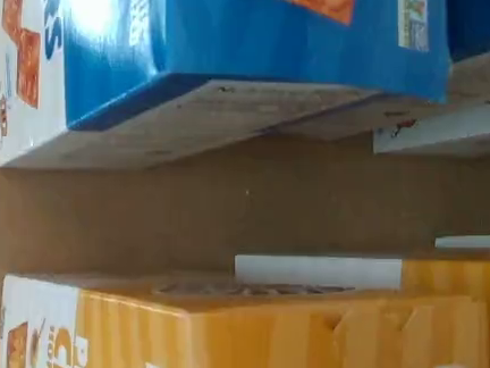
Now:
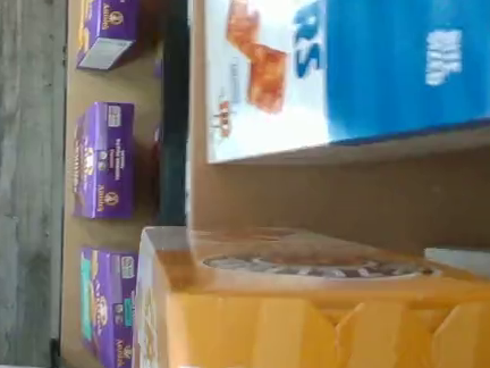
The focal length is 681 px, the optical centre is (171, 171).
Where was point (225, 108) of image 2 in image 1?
[3, 104]
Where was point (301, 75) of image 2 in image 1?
[49, 56]
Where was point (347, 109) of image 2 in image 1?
[78, 86]
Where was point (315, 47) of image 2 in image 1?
[57, 22]
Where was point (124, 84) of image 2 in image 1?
out of view
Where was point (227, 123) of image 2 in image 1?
[5, 120]
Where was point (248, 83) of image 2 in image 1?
[17, 72]
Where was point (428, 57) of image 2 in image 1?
[129, 16]
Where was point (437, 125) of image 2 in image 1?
[135, 90]
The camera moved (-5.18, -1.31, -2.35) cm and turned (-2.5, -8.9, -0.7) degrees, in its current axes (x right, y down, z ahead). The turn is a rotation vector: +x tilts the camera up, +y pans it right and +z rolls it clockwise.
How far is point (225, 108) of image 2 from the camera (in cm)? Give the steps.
In image 1: (3, 104)
Lens distortion: small
With the camera's turn undone = (3, 104) rotated by (2.5, 8.9, 0.7) degrees = (112, 75)
Parallax in x = 112 − 225 = -113 px
Pixels from centre = 112 − 171 = -59 px
Depth = (focal length × move right − pixels from centre × move ahead) ÷ parallax = (681 × (-5.18) − (-59) × (-2.35)) ÷ (-113) = (-3527.58 − 138.65) ÷ (-113) = -3666.23 ÷ (-113) = 32.4 cm
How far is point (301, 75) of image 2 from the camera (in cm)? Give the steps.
In image 1: (49, 56)
Lens distortion: small
With the camera's turn undone = (49, 56) rotated by (2.5, 8.9, 0.7) degrees = (157, 26)
Parallax in x = 157 − 301 = -144 px
Pixels from centre = 157 − 171 = -14 px
Depth = (focal length × move right − pixels from centre × move ahead) ÷ parallax = (681 × (-5.18) − (-14) × (-2.35)) ÷ (-144) = (-3527.58 − 32.9) ÷ (-144) = -3560.48 ÷ (-144) = 24.7 cm
